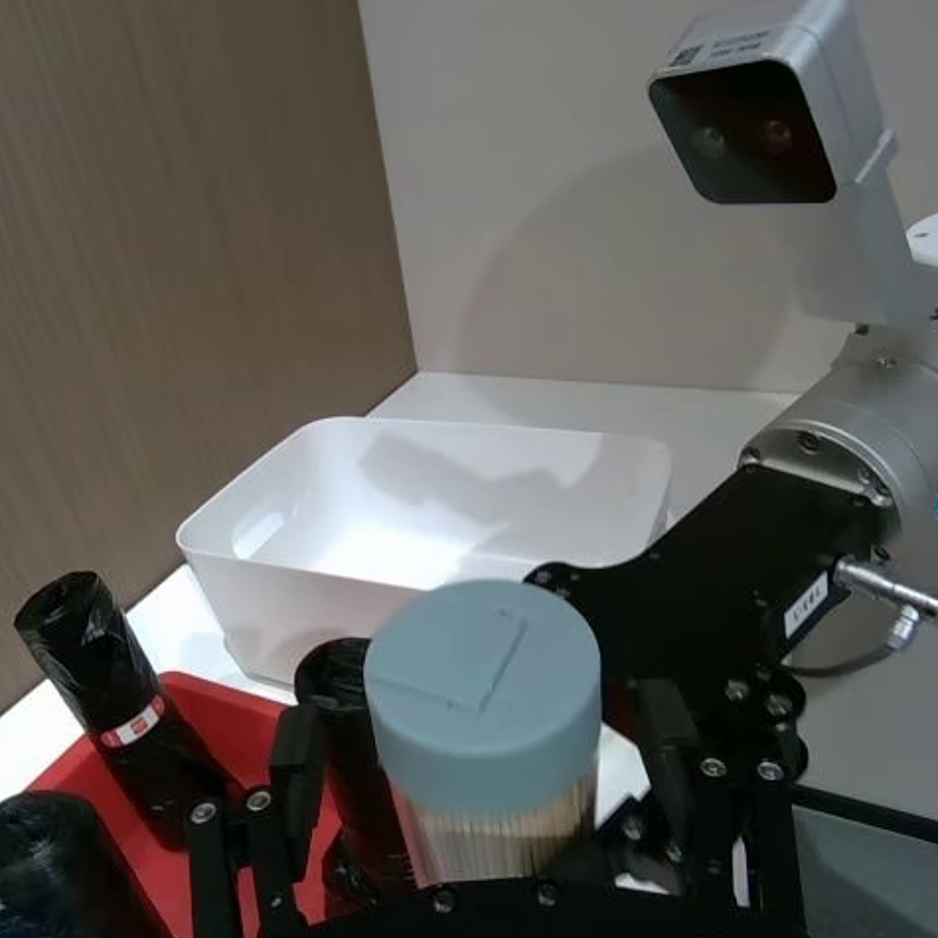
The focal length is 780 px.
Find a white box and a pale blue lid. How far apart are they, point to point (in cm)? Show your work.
White box: at (362, 514), depth: about 66.3 cm
Pale blue lid: at (480, 672), depth: about 15.0 cm
Gap in the image plane: about 7.9 cm
Depth gap = 66.3 - 15.0 = 51.3 cm
Straight-line distance = sqrt(gap in the image plane^2 + depth gap^2) = sqrt(7.9^2 + 51.3^2) = 51.9 cm
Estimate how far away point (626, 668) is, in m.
0.201
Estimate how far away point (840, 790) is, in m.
1.105
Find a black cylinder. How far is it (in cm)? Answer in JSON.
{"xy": [78, 636], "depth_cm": 35.7}
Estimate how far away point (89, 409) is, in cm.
58.7
